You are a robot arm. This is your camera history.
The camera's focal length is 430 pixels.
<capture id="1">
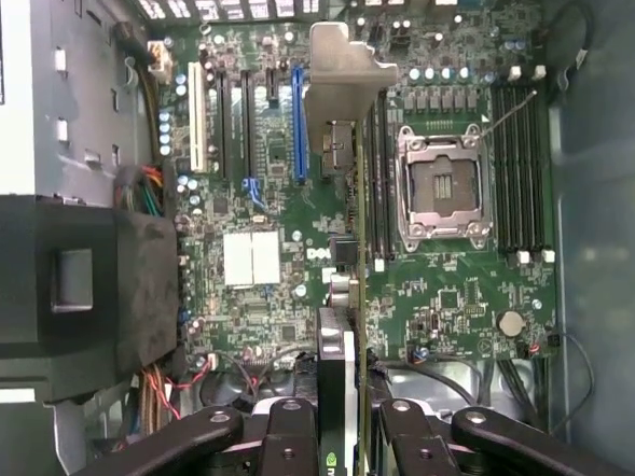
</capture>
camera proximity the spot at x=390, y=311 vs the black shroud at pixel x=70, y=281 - The black shroud at pixel x=70, y=281.
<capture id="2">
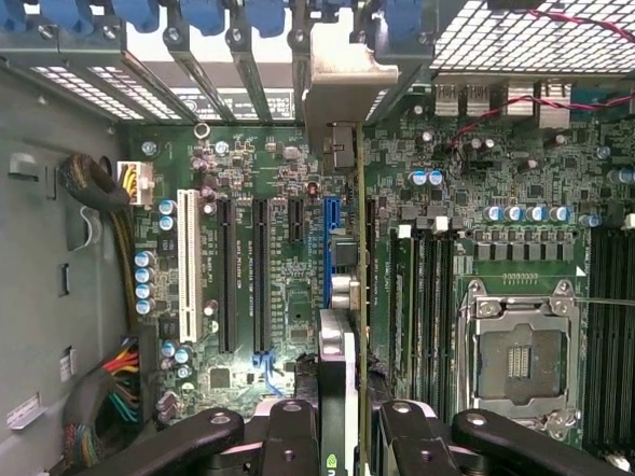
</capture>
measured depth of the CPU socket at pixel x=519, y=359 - 25.8cm.
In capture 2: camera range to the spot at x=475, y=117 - 24.6cm.
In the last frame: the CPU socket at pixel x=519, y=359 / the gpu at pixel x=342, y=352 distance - 17.3cm.
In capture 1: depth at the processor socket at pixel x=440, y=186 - 34.7cm.
